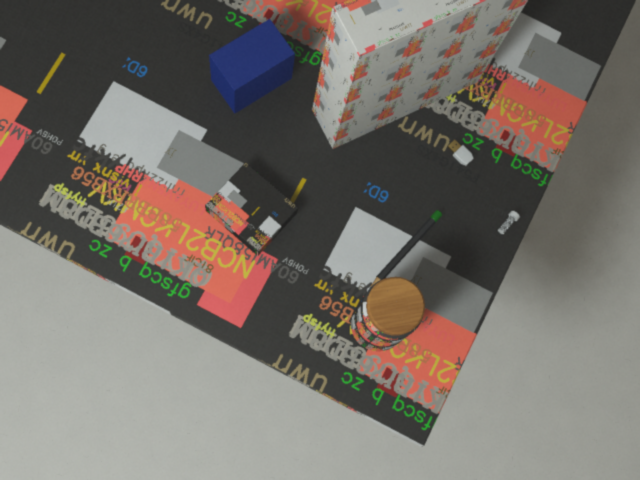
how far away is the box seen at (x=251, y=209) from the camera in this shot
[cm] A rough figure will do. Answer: 111
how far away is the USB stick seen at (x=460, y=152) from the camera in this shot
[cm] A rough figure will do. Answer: 117
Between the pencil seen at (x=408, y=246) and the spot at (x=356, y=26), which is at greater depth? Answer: pencil seen at (x=408, y=246)
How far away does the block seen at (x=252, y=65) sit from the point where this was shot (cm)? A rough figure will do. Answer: 110
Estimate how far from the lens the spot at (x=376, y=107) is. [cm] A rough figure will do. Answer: 109
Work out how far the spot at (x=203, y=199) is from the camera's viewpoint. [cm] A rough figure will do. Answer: 114
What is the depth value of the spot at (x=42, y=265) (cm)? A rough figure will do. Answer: 187
